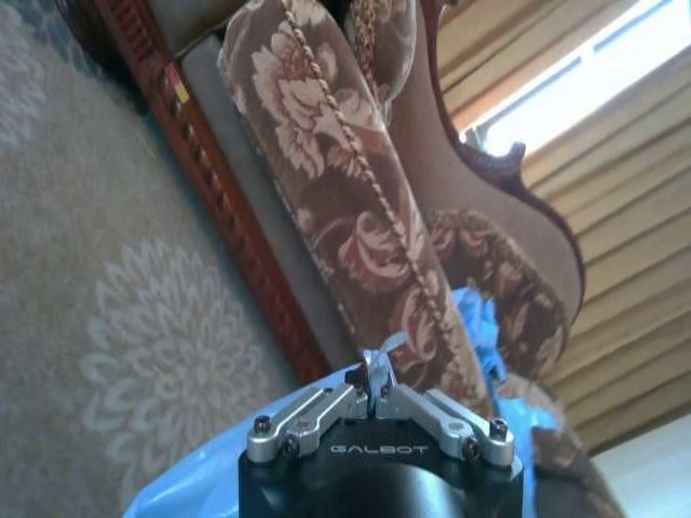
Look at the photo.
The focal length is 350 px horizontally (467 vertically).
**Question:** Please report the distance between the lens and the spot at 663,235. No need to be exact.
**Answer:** approx. 232 centimeters

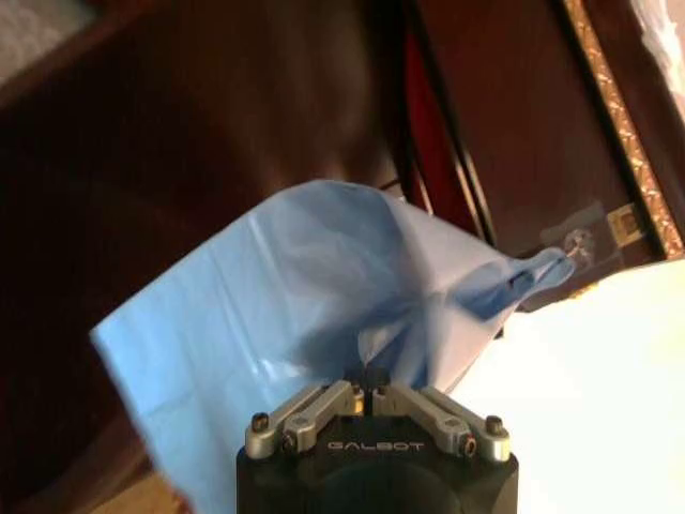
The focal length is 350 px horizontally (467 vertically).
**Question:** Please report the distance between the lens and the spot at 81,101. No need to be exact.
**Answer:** approx. 46 centimeters

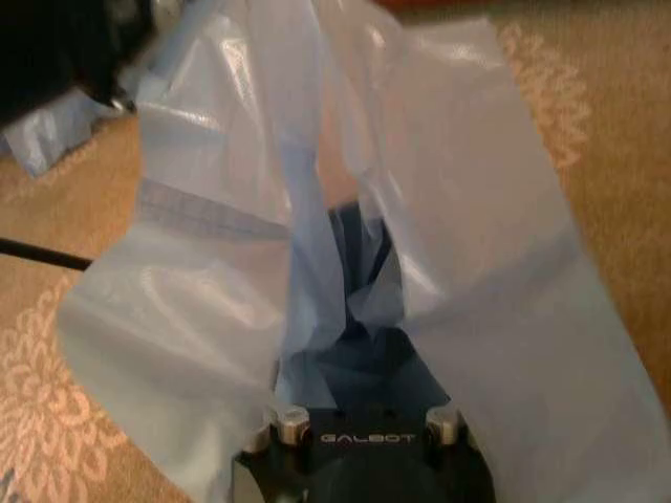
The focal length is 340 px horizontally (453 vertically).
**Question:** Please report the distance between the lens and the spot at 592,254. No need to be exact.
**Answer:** approx. 47 centimeters

